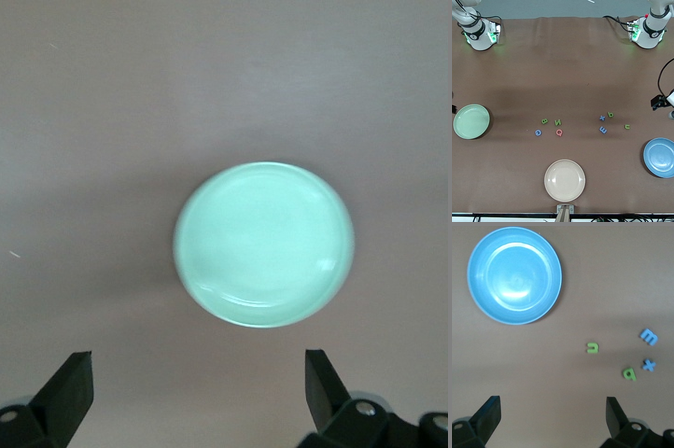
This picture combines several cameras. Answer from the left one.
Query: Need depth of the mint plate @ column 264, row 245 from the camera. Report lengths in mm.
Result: 432 millimeters
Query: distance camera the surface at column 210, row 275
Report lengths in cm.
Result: 44.0 centimeters
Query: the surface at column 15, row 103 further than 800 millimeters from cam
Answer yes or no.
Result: no
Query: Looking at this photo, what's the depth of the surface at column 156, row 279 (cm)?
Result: 44.9 centimeters
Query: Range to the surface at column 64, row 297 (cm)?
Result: 45.6 centimeters
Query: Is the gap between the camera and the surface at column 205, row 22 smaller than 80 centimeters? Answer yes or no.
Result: yes
